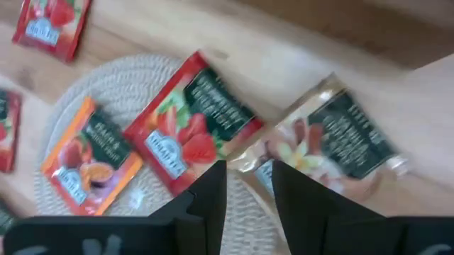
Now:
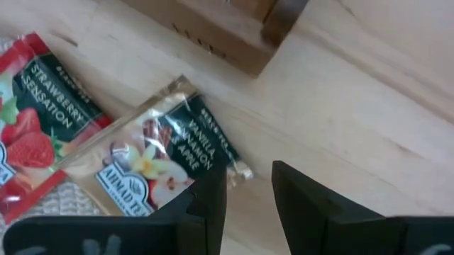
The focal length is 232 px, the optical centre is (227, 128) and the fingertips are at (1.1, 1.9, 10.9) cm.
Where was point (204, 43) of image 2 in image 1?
[357, 42]
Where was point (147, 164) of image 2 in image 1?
[299, 161]
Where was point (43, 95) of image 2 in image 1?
[207, 102]
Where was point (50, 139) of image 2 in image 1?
[213, 139]
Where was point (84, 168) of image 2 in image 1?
[245, 164]
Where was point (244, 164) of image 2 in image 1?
[400, 159]
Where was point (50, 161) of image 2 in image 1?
[213, 158]
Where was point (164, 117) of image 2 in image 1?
[314, 115]
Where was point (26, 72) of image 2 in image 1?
[194, 84]
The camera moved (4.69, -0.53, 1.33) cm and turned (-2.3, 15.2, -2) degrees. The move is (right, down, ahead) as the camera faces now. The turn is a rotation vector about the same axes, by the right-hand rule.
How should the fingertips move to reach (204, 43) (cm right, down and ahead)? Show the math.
Same point in image 1: (357, 42)
Lens distortion: small
Without the rotation = (357, 42) rotated by (2.3, -15.2, 2) degrees = (289, 44)
Parallax in x = 289 - 204 = 85 px
Pixels from centre = 289 - 227 = 62 px
Depth = (focal length × move right - pixels from centre × move ahead) / parallax = (232 × 4.69 - 62 × 1.33) / 85 = (1088.08 - 82.46) / 85 = 1005.62 / 85 = 11.8 cm
Right of the camera = (x - centre x) × depth / focal length = (204 - 227) × 11.8 / 232 = -1.2 cm
Down from the camera = (y - centre y) × depth / focal length = (43 - 128) × 11.8 / 232 = -4.3 cm
Offset = (right, down, depth) - fingertips = (-1.2, -4.3, 11.8) - (1.1, 1.9, 10.9) = (-2.3, -6.2, 0.9) cm
Between the fingers? no
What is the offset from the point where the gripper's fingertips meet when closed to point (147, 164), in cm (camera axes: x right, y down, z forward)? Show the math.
Same point in image 1: (299, 161)
Lens distortion: small
Without the rotation = (299, 161) rotated by (2.3, -15.2, 2) degrees = (234, 152)
Parallax in x = 234 - 147 = 87 px
Pixels from centre = 234 - 227 = 7 px
Depth = (focal length × move right - pixels from centre × move ahead) / parallax = (232 × 4.69 - 7 × 1.33) / 87 = (1088.08 - 9.31) / 87 = 1078.77 / 87 = 12.4 cm
Right of the camera = (x - centre x) × depth / focal length = (147 - 227) × 12.4 / 232 = -4.3 cm
Down from the camera = (y - centre y) × depth / focal length = (164 - 128) × 12.4 / 232 = 1.9 cm
Offset = (right, down, depth) - fingertips = (-4.3, 1.9, 12.4) - (1.1, 1.9, 10.9) = (-5.4, 0.0, 1.5) cm
Between the fingers? no
